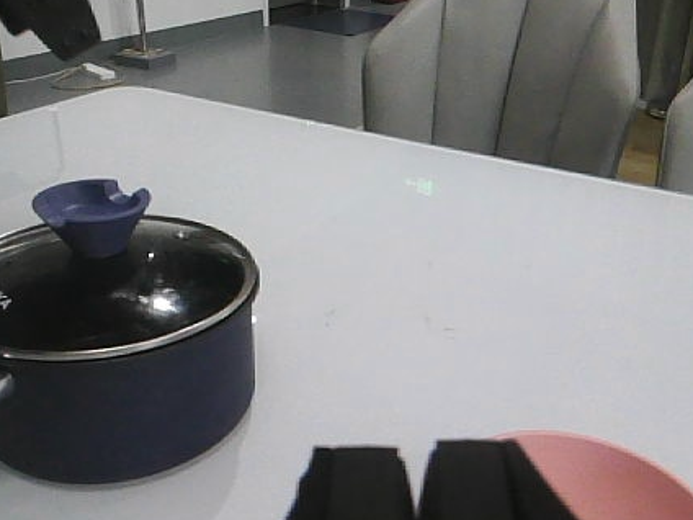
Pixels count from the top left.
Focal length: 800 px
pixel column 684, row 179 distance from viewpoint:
117.3 cm
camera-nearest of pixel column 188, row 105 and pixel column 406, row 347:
Pixel column 406, row 347
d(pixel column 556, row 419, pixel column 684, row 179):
79.6 cm
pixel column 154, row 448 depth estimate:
44.1 cm
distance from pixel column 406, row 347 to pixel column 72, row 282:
23.2 cm
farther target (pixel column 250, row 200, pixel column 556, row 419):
Pixel column 250, row 200
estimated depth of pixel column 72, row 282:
45.4 cm
